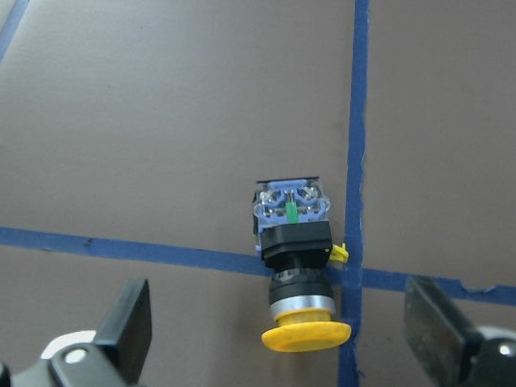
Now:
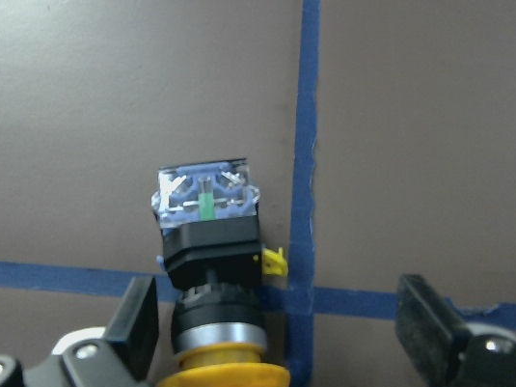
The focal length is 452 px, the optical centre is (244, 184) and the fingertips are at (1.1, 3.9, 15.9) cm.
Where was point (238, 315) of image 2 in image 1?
[317, 290]
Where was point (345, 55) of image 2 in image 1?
[389, 79]
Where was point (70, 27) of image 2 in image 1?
[162, 48]
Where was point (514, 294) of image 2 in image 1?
[507, 279]
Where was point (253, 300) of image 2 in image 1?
[326, 279]
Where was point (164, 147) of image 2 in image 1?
[247, 156]
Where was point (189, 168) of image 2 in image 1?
[278, 183]
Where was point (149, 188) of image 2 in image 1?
[238, 189]
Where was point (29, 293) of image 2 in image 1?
[158, 266]
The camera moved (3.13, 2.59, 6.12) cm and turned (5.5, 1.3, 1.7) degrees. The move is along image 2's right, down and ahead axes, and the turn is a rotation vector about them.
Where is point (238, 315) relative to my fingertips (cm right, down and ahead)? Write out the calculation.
Match in image 1: (317, 290)
Lens distortion: small
Corrected for the turn = (317, 290) rotated by (-5.5, -1.3, -1.7) degrees = (312, 334)
Parallax in x = 312 - 238 = 74 px
Pixels from centre = 312 - 244 = 68 px
Depth = (focal length · move right - pixels from centre · move ahead) / parallax = (452 · 3.13 - 68 · 6.12) / 74 = (1414.76 - 416.16) / 74 = 998.6 / 74 = 13.5 cm
Right of the camera = (x - centre x) · depth / focal length = (238 - 244) · 13.5 / 452 = -0.2 cm
Down from the camera = (y - centre y) · depth / focal length = (315 - 184) · 13.5 / 452 = 3.9 cm
From the fingertips = (right, down, depth) - fingertips = (-0.2, 3.9, 13.5) - (1.1, 3.9, 15.9) = (-1.3, 0.0, -2.4) cm
Would closing now pinch that exact spot? maybe
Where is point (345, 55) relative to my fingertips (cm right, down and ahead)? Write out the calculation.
Match in image 1: (389, 79)
Lens distortion: small
Corrected for the turn = (389, 79) rotated by (-5.5, -1.3, -1.7) degrees = (373, 120)
Parallax in y = 120 - 55 = 65 px
Pixels from centre = 120 - 184 = -64 px
Depth = (focal length · move down - pixels from centre · move ahead) / parallax = (452 · 2.59 - (-64) · 6.12) / 65 = (1170.68 - (-391.68)) / 65 = 1562.36 / 65 = 24.0 cm
Right of the camera = (x - centre x) · depth / focal length = (345 - 244) · 24.0 / 452 = 5.4 cm
Down from the camera = (y - centre y) · depth / focal length = (55 - 184) · 24.0 / 452 = -6.8 cm
From the fingertips = (right, down, depth) - fingertips = (5.4, -6.8, 24.0) - (1.1, 3.9, 15.9) = (4.3, -10.7, 8.1) cm
Would closing now pinch that exact spot? no
